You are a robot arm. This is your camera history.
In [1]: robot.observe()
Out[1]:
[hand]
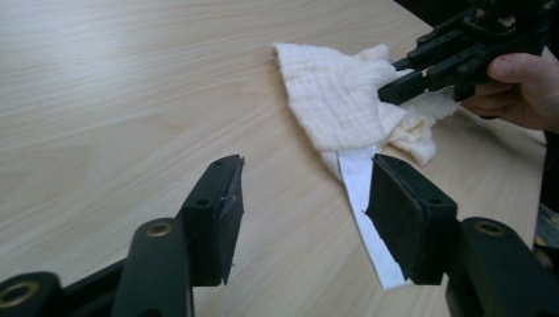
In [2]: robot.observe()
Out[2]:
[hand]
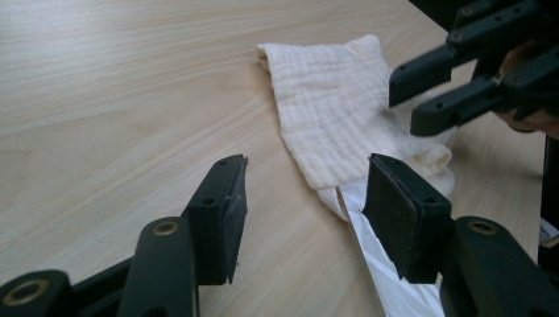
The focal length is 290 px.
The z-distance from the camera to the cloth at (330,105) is 21 centimetres.
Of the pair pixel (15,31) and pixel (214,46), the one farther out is pixel (214,46).
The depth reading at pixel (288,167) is 18 centimetres.
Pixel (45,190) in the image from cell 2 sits 12 centimetres from the camera.
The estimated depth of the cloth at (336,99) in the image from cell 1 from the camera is 24 centimetres.
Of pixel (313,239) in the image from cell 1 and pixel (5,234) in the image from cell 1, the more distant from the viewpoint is pixel (313,239) in the image from cell 1.
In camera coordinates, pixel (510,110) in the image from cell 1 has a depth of 28 centimetres.
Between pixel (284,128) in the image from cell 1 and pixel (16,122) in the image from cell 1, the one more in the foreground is pixel (16,122) in the image from cell 1.
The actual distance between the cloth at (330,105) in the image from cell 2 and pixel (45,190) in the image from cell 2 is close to 17 centimetres.
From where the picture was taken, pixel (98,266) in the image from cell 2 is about 11 centimetres away.
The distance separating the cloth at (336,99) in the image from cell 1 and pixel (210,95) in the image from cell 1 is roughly 10 centimetres.
